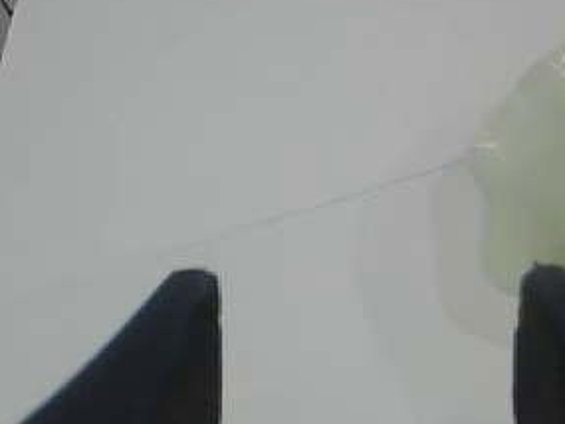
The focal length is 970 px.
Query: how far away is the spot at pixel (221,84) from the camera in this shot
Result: 653 millimetres
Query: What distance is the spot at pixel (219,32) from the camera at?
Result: 697 millimetres
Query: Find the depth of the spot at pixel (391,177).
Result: 541 millimetres
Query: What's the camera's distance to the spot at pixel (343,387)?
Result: 460 millimetres
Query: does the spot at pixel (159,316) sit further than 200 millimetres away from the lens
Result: nope
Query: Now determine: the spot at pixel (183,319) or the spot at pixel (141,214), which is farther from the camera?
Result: the spot at pixel (141,214)
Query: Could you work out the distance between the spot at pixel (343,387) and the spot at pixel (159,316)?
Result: 363 millimetres
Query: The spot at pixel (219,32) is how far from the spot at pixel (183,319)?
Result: 609 millimetres
